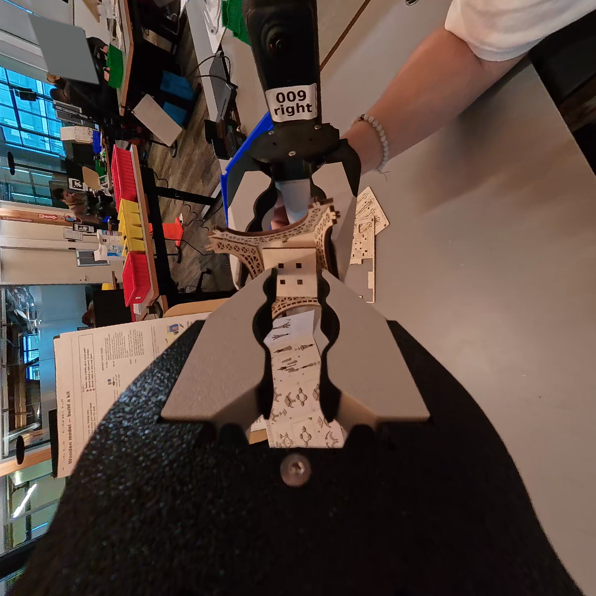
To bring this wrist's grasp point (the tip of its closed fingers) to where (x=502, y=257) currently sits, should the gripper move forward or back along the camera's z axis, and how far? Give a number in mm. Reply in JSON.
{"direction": "forward", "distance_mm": 184}

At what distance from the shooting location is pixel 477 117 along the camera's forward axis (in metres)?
0.348

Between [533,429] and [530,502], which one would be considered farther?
[533,429]

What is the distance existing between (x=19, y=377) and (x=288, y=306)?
747.3 centimetres

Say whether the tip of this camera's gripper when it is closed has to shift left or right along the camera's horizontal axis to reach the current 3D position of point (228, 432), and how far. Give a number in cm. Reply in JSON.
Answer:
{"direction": "left", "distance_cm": 1.7}

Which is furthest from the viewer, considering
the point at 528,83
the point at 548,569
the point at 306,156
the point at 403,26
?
the point at 403,26

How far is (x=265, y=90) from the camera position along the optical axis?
0.194 meters

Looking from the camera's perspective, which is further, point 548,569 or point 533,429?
point 533,429

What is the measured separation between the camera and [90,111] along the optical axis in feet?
10.162

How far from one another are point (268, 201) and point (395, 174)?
348 mm

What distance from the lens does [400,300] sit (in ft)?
1.465

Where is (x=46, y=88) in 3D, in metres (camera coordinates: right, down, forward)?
(-4.903, -4.075, 4.873)

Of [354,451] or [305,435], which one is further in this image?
[305,435]

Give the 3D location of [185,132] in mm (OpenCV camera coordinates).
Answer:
(-1417, -2076, 3140)

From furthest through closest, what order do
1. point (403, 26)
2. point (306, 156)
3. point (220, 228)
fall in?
1. point (403, 26)
2. point (306, 156)
3. point (220, 228)

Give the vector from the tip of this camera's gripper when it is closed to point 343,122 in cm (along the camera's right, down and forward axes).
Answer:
(9.4, -34.8, 36.3)

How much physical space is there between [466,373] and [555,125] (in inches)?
13.00

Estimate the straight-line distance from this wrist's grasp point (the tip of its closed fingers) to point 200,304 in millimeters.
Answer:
498

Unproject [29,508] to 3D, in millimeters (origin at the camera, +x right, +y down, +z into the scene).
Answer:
(-4529, 3556, 4215)

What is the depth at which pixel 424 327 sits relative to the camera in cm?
41.7

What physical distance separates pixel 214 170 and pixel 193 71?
1312 mm

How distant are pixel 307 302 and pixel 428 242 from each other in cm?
33.6

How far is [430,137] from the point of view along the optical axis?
0.395 m

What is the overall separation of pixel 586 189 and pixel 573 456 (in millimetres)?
310

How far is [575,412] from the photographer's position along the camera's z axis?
0.295 m

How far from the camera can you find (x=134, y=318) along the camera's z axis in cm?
239.6

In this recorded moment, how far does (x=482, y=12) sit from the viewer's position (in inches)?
9.24
